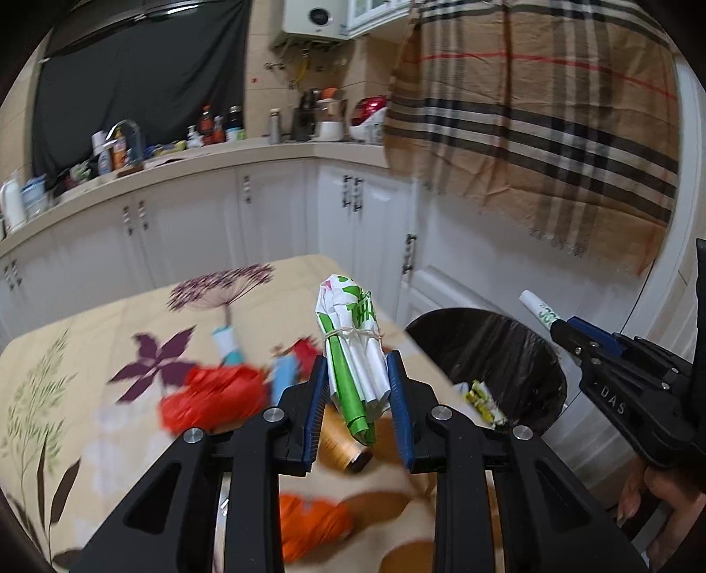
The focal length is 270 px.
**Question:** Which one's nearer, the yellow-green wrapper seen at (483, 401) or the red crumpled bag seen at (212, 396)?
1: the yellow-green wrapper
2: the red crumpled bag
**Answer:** 2: the red crumpled bag

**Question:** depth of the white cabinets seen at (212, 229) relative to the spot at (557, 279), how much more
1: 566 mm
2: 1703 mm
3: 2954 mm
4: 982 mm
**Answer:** 1: 566 mm

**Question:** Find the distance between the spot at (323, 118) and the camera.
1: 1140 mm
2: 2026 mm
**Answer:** 1: 1140 mm

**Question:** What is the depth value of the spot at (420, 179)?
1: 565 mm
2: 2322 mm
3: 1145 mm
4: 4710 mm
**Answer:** 1: 565 mm

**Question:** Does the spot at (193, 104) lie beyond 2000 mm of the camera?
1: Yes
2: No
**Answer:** 2: No

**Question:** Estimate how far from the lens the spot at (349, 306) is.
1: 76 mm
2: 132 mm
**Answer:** 2: 132 mm

